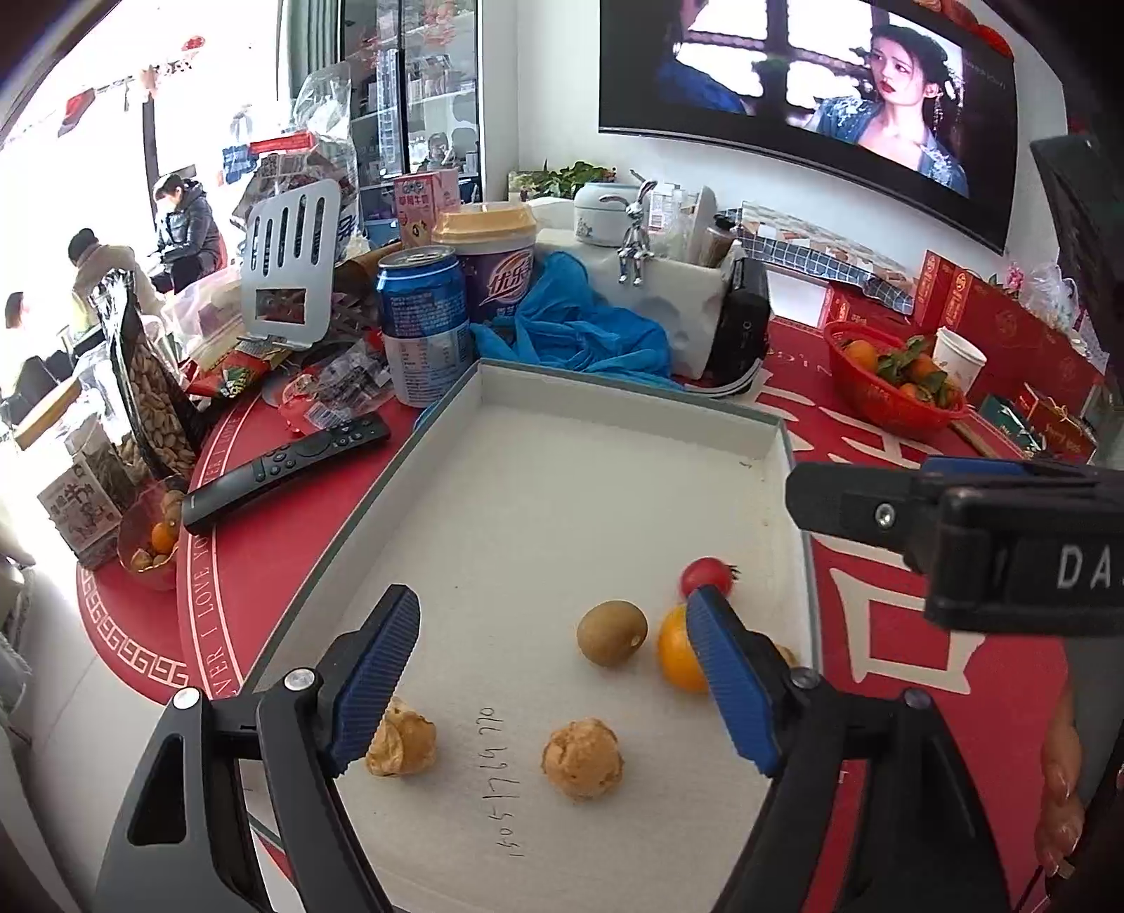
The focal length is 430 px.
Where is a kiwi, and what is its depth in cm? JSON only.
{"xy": [615, 629], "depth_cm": 15.8}
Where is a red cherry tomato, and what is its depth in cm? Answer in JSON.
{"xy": [704, 572], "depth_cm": 18.0}
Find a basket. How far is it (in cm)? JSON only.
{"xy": [872, 397], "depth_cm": 28.5}
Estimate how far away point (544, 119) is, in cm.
149.0
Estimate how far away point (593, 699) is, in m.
0.156
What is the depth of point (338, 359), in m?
0.313
